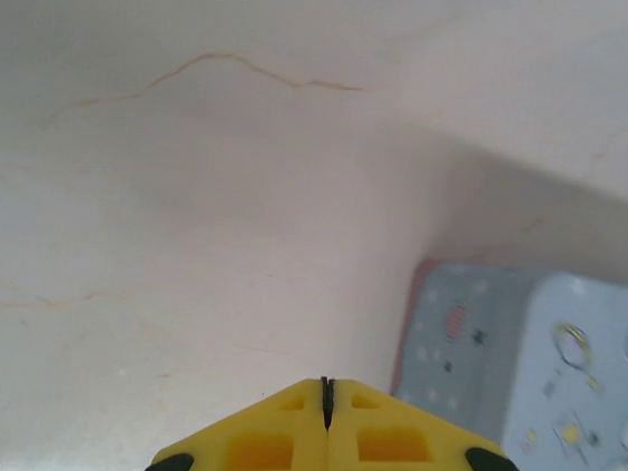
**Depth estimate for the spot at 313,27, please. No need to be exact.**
The spot at 313,27 sits about 19 centimetres away.

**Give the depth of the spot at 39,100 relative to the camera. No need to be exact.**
The spot at 39,100 sits about 16 centimetres away.

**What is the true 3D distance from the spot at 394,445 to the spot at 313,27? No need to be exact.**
It comes to 17 centimetres.

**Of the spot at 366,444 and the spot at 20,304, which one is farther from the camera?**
The spot at 20,304, it's more distant.

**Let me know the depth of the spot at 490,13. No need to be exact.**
It's roughly 22 centimetres from the lens.

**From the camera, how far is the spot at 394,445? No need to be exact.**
About 7 centimetres from the camera.

